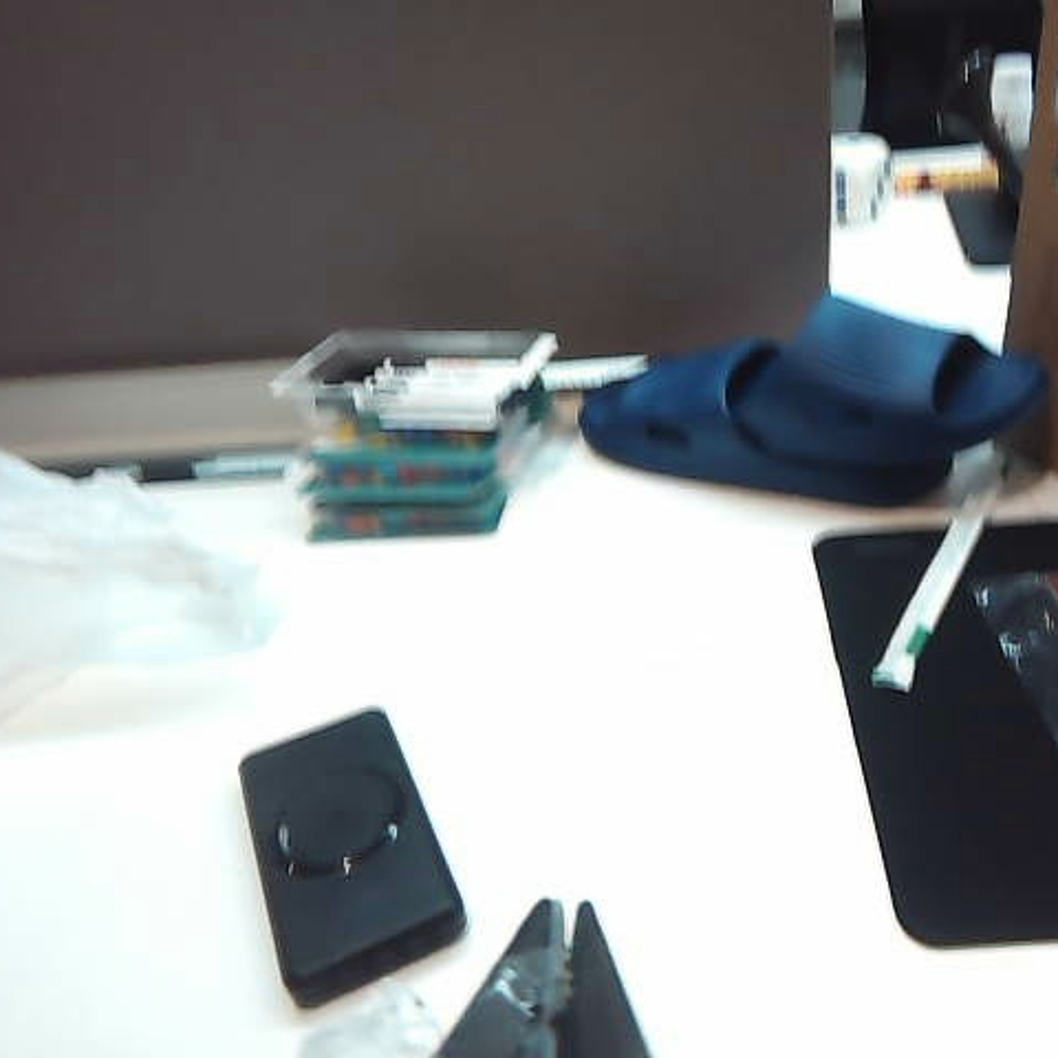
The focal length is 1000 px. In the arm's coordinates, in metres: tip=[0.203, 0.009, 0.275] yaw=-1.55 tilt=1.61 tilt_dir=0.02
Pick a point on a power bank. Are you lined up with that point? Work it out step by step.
Power bank: at (347, 847)
Going straight down, the gripper lands: below the image
Offset right in the image ≈ -0.146 m
Offset up in the image ≈ 0.228 m
Image right, in the arm's axes = (cos(yaw), sin(yaw)) = (cos(-1.55), sin(-1.55)) = (0.021, -1.000)
Image up, in the arm's axes = (-sin(yaw), cos(yaw)) = (1.000, 0.021)
Move = offset right × image right + offset up × image up = -0.146 × (0.021, -1.000) + 0.228 × (1.000, 0.021) = (0.225, 0.151) m
New position = tip + move = (0.203, 0.009) + (0.225, 0.151) = (0.428, 0.160) m
Distance to move = √(0.225² + 0.151²) = 0.271 m
Lined up (within 0.02 m)? 0.271 ≥ 0.02, so no
